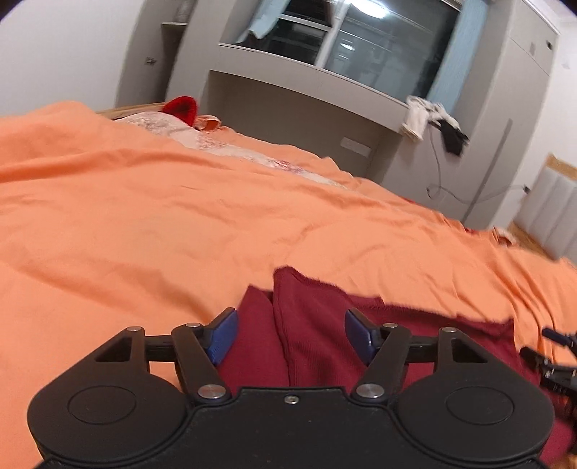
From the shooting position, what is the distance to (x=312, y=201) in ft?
1.573

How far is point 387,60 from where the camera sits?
1914 mm

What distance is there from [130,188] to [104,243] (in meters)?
0.146

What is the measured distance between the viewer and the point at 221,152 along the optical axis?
727 mm

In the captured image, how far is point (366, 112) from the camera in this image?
1.491 m

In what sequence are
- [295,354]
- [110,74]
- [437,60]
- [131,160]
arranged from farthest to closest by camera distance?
[437,60] > [110,74] > [131,160] > [295,354]

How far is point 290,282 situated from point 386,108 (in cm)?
163.0

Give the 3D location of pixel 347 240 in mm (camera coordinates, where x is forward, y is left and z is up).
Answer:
(408, -84, 13)

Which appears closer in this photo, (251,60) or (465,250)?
(465,250)

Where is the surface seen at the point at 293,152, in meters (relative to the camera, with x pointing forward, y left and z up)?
(1.100, -0.004, 0.408)

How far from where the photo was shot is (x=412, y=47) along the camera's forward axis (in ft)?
5.929

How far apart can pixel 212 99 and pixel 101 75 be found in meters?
0.850

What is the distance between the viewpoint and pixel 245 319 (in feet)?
0.654

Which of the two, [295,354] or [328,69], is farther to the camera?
[328,69]

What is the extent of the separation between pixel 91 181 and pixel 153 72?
1.895 meters

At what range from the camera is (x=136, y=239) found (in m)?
0.232

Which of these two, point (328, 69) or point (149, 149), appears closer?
point (149, 149)

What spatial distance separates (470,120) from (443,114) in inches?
8.96

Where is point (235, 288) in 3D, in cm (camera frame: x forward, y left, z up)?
(24.1, 5.2, -3.6)

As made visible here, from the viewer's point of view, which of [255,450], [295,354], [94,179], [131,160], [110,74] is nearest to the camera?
[255,450]

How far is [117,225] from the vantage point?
0.238 m

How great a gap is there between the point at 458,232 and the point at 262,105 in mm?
1868

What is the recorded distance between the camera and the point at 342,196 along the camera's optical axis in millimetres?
539
